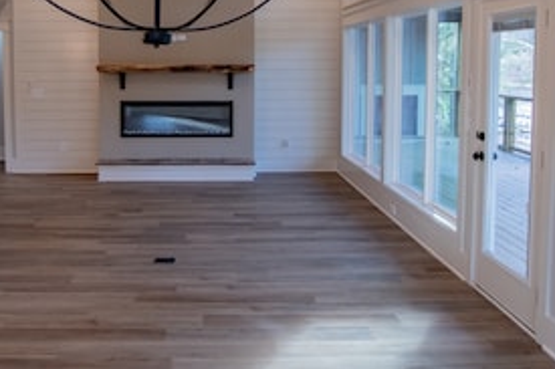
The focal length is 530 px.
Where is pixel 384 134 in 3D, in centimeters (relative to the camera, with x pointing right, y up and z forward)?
(107, 57, 564)

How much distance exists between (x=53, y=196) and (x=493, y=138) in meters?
4.66

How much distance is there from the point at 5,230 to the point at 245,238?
225cm

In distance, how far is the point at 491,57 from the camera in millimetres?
3603

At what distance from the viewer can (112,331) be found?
124 inches

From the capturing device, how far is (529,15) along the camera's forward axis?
3.22m

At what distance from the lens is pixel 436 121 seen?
466cm

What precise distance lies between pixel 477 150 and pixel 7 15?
6.18 m

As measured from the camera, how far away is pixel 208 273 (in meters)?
4.03

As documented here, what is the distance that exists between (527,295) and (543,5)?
65.5 inches

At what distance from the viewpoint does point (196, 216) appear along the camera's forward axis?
5.39 m

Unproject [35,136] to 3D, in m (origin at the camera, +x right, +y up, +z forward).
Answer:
(-3.45, 0.69, 7.07)

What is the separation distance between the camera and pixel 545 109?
3078mm

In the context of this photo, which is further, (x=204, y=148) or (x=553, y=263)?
(x=204, y=148)

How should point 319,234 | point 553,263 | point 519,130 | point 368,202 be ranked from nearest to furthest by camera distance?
point 553,263, point 519,130, point 319,234, point 368,202

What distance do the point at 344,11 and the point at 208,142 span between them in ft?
8.13

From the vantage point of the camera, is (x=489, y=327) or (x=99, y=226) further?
(x=99, y=226)

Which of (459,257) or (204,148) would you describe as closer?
(459,257)

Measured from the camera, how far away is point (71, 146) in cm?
721

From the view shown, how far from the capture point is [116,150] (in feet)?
22.1

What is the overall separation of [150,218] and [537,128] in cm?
351

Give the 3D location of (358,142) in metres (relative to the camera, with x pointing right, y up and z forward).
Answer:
(1.00, 0.60, 7.01)

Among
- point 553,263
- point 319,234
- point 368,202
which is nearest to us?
point 553,263
